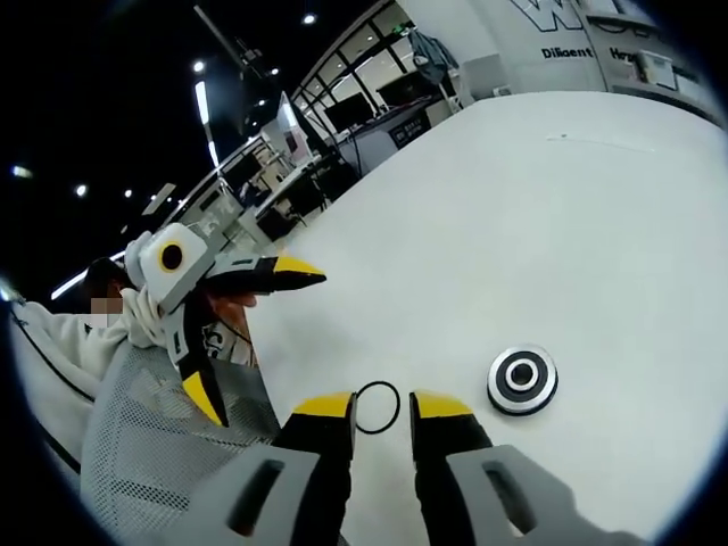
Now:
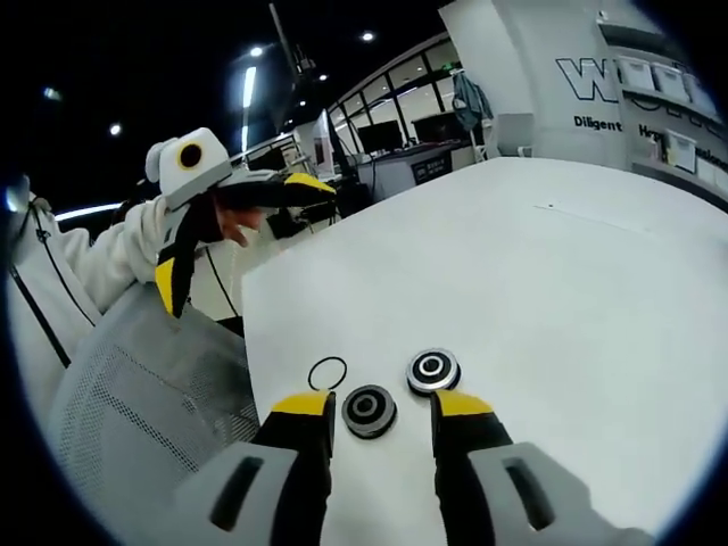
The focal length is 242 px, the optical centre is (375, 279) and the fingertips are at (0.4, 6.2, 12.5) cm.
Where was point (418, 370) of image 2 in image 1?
[502, 382]
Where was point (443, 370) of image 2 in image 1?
[537, 375]
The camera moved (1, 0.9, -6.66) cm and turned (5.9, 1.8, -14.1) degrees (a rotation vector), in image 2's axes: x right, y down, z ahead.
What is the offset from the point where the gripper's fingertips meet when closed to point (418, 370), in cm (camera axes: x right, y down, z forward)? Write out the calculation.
Same point in image 1: (502, 382)
Lens distortion: too large to triangulate
Depth ≈ 18.3 cm
Right of the camera ≈ 3.4 cm
Down from the camera ≈ 7.3 cm
Offset = (right, down, depth) - fingertips = (3.4, 7.3, 18.3) - (0.4, 6.2, 12.5) = (3.0, 1.1, 5.8) cm
Between the fingers? no
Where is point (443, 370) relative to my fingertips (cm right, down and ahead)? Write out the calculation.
Same point in image 1: (537, 375)
Lens distortion: too large to triangulate
Depth ≈ 17.5 cm
Right of the camera ≈ 5.3 cm
Down from the camera ≈ 7.1 cm
Offset = (right, down, depth) - fingertips = (5.3, 7.1, 17.5) - (0.4, 6.2, 12.5) = (4.9, 0.9, 5.0) cm
Between the fingers? no
